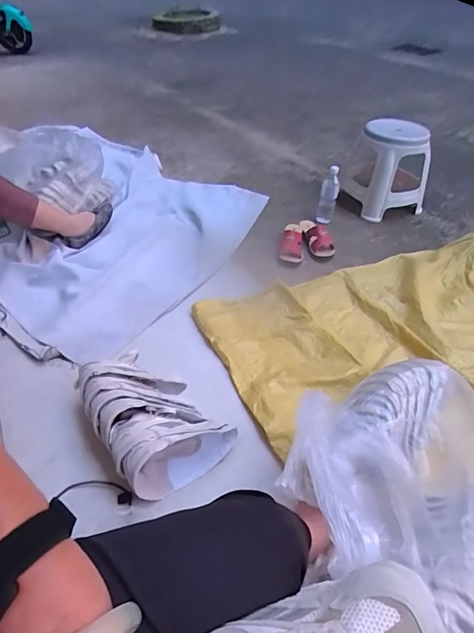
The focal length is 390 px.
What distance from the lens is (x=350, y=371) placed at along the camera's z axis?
962mm

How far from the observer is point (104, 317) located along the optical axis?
1100mm

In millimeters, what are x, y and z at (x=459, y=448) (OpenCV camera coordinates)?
(403, 238, 709)

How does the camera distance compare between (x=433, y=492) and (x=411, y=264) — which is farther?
(x=411, y=264)

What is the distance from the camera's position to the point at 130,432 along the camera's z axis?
28.41 inches

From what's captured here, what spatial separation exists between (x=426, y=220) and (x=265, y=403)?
3.897ft

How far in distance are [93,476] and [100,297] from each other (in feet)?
1.76

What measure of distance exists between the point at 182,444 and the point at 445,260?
1.10 meters

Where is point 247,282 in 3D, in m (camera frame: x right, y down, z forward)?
(0.033, -0.112, 1.277)

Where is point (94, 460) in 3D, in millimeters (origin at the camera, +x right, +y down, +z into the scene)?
(-305, 308, 840)

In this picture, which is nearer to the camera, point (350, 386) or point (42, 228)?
point (350, 386)

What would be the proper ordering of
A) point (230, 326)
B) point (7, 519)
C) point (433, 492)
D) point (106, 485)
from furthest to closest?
point (230, 326), point (106, 485), point (433, 492), point (7, 519)

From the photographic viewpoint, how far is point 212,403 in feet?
3.06

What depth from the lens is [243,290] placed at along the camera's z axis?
1.26 metres

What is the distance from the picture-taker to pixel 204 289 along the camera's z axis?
49.23 inches

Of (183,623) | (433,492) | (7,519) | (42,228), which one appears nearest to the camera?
(7,519)

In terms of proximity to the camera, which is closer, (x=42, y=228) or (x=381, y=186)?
(x=42, y=228)

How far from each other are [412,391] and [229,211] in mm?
1130

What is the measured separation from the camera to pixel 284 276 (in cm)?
132.3

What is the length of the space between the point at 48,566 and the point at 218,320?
88.5 centimetres

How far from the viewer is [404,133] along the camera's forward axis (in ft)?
4.92

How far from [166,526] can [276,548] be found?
0.347 ft

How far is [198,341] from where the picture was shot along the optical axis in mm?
1088
